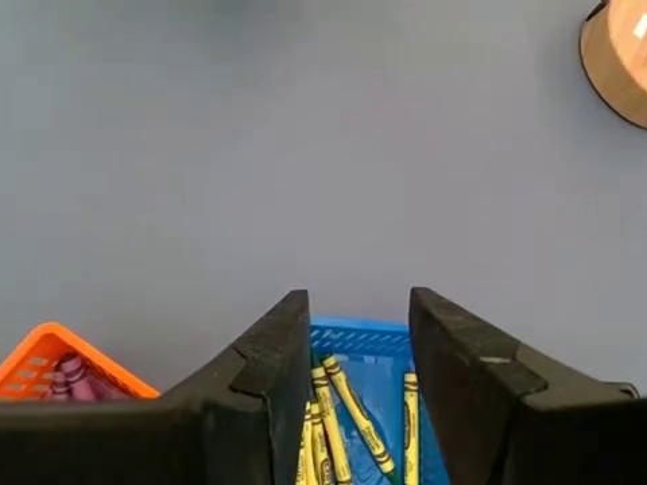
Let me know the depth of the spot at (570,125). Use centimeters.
around 39.0 cm
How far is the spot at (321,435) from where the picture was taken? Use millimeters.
around 260 mm
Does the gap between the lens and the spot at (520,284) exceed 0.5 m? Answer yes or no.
no
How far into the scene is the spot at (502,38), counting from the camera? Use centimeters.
around 39.4 cm
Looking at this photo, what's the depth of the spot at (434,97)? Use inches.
around 14.1 in
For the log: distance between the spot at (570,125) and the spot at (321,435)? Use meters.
around 0.336 m
